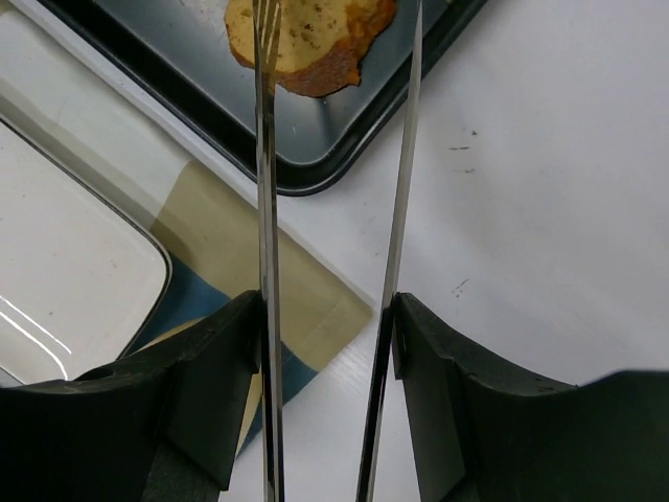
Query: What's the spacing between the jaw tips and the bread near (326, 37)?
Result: Around 143 mm to the bread near (326, 37).
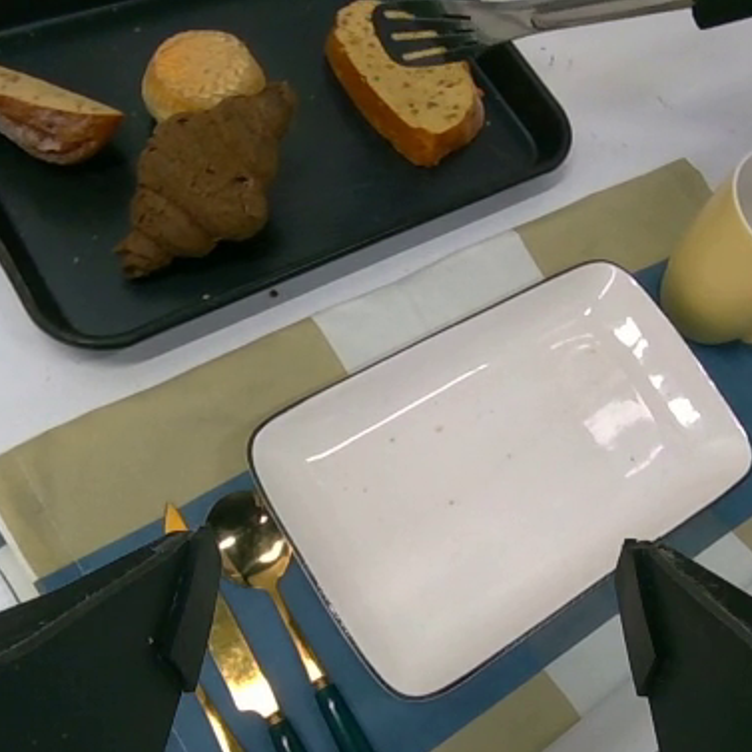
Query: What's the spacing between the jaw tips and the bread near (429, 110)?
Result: Around 398 mm to the bread near (429, 110).
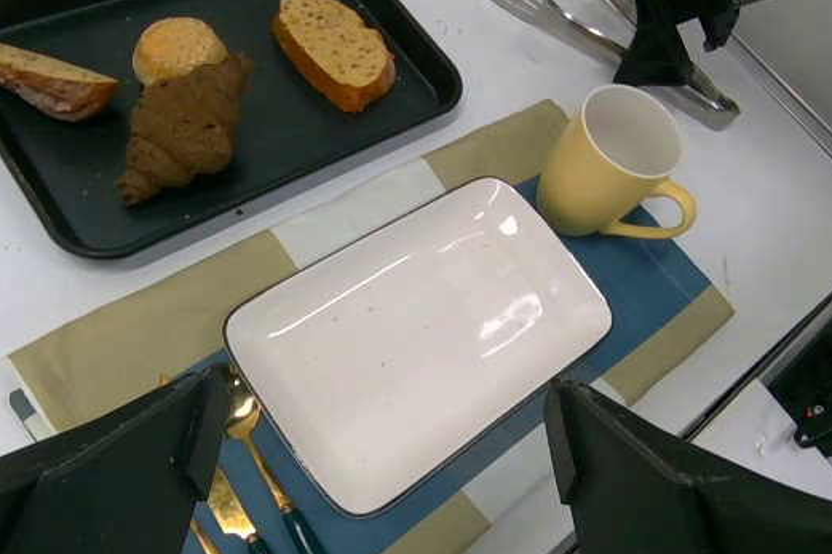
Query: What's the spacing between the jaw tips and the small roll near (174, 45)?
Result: Around 401 mm to the small roll near (174, 45).
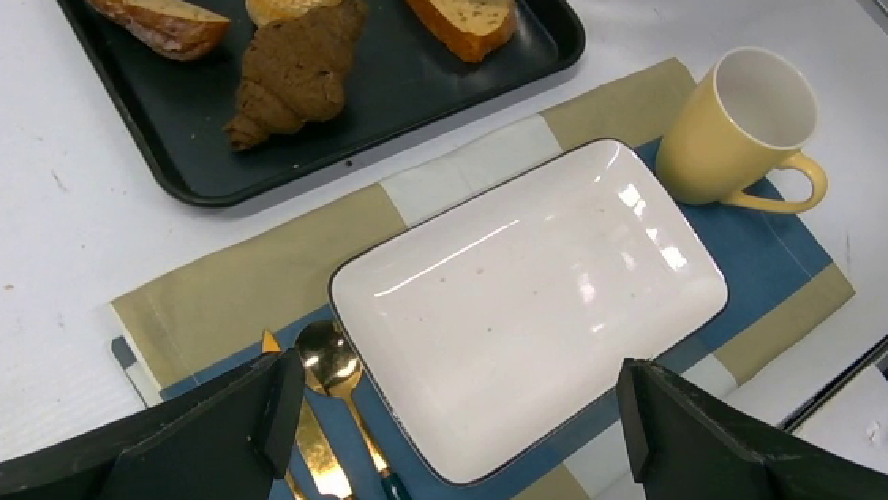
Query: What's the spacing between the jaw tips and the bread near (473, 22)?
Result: Around 395 mm to the bread near (473, 22).
